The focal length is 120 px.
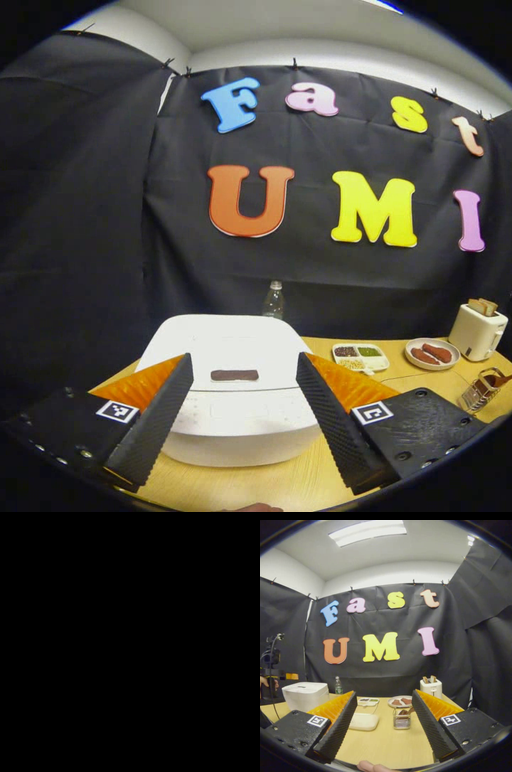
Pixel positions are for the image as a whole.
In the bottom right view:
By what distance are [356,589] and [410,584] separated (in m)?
0.747

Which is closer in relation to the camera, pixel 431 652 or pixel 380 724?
pixel 380 724

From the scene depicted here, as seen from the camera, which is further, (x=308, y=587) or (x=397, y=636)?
(x=308, y=587)

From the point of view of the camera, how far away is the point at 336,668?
1062 mm

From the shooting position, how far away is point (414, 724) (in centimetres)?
38.0

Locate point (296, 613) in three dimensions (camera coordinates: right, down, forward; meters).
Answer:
(-1.165, -0.487, 1.050)

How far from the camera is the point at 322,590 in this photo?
6.678 ft

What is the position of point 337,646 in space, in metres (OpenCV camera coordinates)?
(-0.514, 0.000, 1.117)

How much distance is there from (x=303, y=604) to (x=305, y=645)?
659 millimetres

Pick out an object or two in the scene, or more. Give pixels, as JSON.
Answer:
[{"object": "desk", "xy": [382, 743]}, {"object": "wire holder", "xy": [401, 721]}]

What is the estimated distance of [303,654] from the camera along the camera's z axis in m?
1.027

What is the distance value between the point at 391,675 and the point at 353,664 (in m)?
0.400

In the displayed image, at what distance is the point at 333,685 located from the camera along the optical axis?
0.998 metres

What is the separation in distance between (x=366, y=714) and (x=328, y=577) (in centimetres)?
324.0

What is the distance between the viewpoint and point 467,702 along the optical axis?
0.793 m

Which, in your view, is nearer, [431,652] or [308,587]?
[431,652]

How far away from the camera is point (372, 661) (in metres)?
1.069

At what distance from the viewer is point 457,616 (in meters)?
1.020
